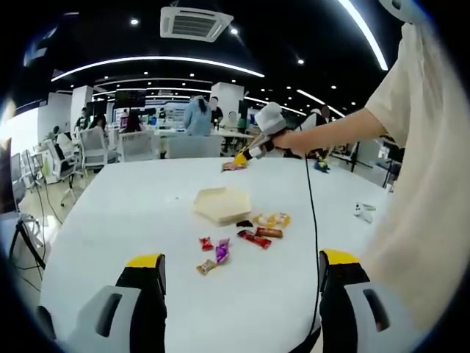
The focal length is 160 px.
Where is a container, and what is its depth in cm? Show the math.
Pixel: (222, 204)
Edge pixels: (194, 209), (250, 202)
Size in pixels = √((250 − 194)² + (209 − 202)²) = 56 px
Actual size ≈ 20.3 cm
Depth = focal length × actual size ÷ size in pixels = 160 × 20.3 ÷ 56 = 58.0 cm
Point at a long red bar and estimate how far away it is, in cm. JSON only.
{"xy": [255, 237], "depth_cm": 41.9}
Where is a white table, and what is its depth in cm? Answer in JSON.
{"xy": [125, 213], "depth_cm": 42.1}
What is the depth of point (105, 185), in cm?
55.5
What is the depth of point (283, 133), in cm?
37.2
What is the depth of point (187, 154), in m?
1.210
